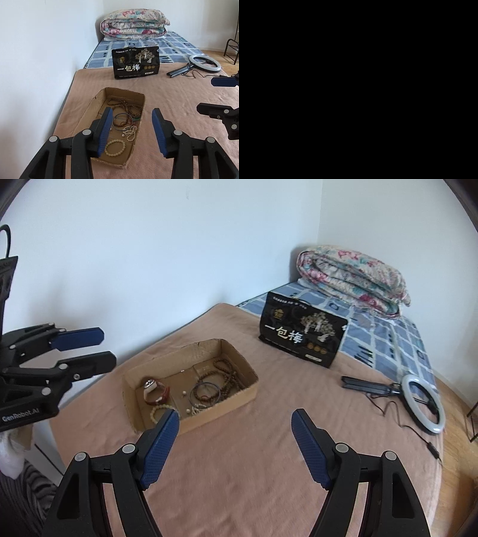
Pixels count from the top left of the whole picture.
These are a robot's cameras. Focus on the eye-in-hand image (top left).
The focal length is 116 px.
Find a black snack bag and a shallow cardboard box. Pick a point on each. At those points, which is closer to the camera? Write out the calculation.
Black snack bag: at (135, 63), depth: about 55.1 cm
Shallow cardboard box: at (93, 105), depth: about 38.0 cm
Compare the depths: 38.0 < 55.1
Closer: shallow cardboard box
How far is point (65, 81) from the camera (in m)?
0.505
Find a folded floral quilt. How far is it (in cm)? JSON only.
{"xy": [133, 24], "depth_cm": 107.7}
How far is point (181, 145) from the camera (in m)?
0.064
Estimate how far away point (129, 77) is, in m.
0.576
